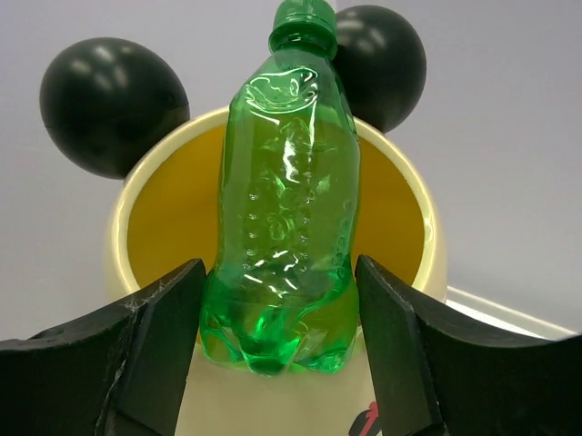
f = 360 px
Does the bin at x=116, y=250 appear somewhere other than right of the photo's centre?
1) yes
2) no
1
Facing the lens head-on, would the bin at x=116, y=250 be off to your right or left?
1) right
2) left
1
